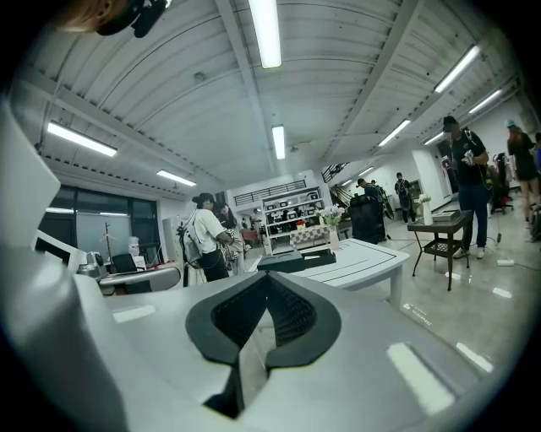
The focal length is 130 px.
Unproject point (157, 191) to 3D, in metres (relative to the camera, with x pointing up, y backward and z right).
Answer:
(0.696, -3.594, -3.910)

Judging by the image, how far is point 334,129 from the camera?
263.3 centimetres

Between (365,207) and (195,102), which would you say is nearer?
(195,102)

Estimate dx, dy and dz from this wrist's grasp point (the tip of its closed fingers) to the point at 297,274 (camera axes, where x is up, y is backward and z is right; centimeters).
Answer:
(-25.6, -47.4, 14.6)

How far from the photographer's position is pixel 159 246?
354.2cm

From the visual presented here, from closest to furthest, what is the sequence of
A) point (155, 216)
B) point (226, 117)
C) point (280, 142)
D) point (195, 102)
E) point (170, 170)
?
point (195, 102) → point (226, 117) → point (280, 142) → point (170, 170) → point (155, 216)

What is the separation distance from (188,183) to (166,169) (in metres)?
0.709

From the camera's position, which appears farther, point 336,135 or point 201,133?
point 336,135

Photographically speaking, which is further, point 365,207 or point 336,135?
point 336,135

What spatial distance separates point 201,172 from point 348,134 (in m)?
4.134

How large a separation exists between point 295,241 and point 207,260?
5.670 ft

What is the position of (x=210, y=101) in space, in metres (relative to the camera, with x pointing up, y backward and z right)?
(1.626, -1.425, -0.875)

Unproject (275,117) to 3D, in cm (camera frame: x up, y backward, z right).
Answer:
(177.7, -208.2, 12.2)

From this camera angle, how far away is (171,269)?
0.461 feet

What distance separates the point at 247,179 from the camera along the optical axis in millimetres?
4652

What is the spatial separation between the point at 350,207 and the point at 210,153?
10.608ft

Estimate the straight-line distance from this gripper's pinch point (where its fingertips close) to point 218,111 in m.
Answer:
2.423

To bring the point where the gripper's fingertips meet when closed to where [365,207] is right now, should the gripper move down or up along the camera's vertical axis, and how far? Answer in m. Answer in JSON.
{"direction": "up", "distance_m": 0.120}

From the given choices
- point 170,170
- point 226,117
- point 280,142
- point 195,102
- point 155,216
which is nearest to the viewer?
point 195,102

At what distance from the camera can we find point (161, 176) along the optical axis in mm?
2953

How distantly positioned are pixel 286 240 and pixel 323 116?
3979mm

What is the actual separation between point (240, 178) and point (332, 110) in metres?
3.638

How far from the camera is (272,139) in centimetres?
277.9

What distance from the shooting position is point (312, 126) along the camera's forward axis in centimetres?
249.3

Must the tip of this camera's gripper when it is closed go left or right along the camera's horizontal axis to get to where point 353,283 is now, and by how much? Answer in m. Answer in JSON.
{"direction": "right", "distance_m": 0.320}

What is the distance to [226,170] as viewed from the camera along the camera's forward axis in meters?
3.765

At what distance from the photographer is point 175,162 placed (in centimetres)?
237.7
